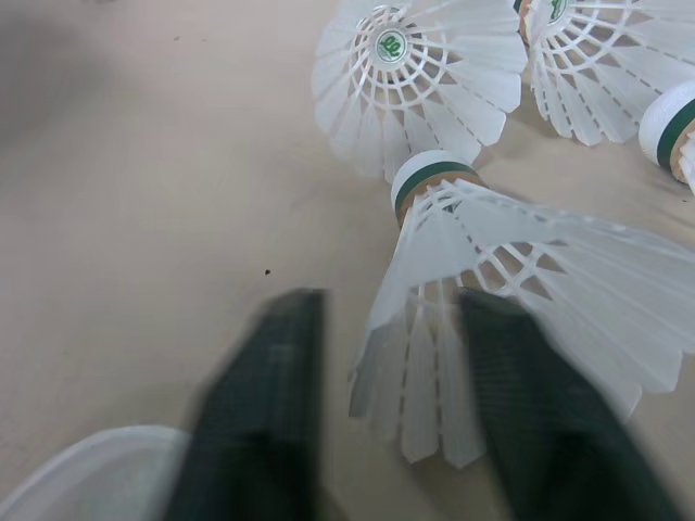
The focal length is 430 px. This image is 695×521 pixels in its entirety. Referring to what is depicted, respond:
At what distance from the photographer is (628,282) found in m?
0.096

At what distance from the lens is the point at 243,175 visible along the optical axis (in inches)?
6.54

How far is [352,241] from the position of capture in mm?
143

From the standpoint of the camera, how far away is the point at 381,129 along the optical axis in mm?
159

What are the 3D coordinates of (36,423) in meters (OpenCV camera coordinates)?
(-0.086, 0.044, 0.117)

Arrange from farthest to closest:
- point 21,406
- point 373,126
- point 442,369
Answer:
point 373,126 > point 21,406 > point 442,369

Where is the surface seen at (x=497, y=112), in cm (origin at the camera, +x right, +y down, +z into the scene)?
(5.1, -5.2, 14.5)

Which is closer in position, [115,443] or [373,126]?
[115,443]

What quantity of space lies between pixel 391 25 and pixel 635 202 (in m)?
0.102

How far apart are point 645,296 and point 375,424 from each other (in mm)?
65

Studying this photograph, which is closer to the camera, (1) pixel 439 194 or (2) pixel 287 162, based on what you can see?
(1) pixel 439 194

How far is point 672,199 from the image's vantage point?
0.131 m

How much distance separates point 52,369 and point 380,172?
12.6 centimetres

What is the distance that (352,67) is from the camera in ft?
0.508

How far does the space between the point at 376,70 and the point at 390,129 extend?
2.2 cm

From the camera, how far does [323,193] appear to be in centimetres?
15.8

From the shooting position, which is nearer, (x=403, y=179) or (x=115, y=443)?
(x=115, y=443)

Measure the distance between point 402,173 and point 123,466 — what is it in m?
0.110

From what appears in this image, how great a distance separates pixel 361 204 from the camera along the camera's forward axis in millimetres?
153

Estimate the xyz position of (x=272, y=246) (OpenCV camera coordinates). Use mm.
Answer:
(-26, -6, 145)

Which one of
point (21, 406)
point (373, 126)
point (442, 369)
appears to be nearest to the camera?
point (442, 369)

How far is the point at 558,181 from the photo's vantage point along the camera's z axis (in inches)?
5.75

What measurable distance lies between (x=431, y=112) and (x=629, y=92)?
0.222ft
